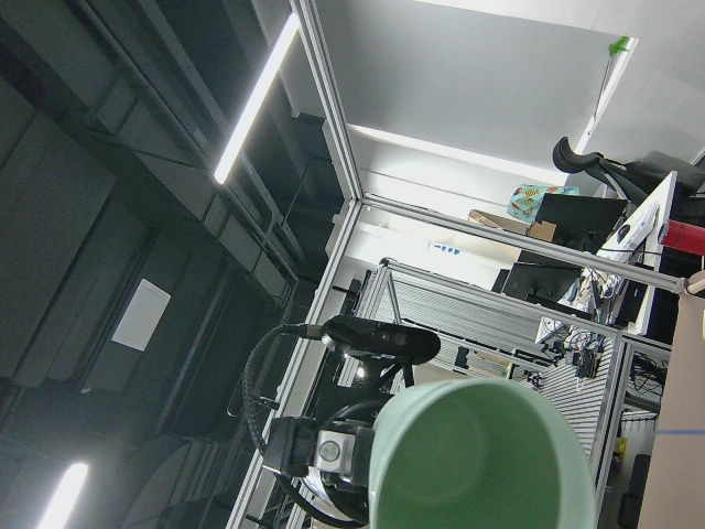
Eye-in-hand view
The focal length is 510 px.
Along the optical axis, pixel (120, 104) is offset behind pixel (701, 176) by 0.45 m.
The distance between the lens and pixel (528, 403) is 0.18 m.
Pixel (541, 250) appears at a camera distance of 1.41 m.
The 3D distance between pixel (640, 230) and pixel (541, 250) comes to 1.09 m.
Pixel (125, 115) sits 2.89 m from the camera.
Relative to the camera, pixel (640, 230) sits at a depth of 2.21 m.
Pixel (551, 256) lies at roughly 1.41 m from the camera.
